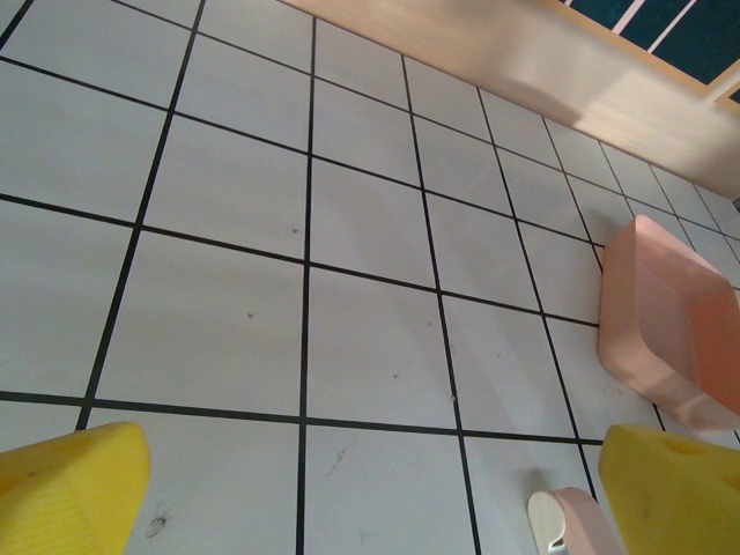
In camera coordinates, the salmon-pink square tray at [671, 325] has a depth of 441 millimetres.
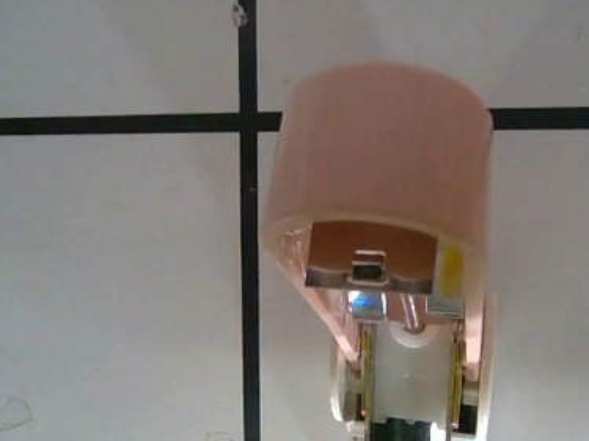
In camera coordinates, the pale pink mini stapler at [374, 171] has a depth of 52 millimetres.
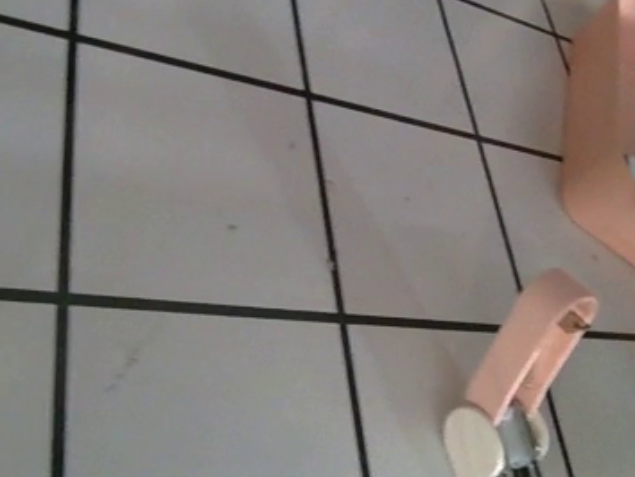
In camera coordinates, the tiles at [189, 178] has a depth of 252 millimetres.
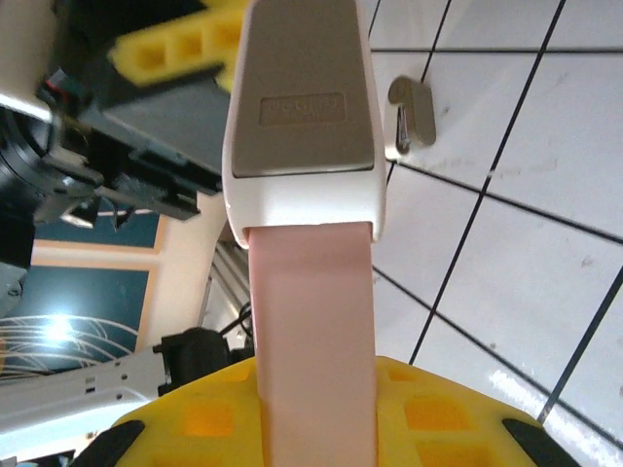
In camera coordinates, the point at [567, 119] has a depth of 239 millimetres.
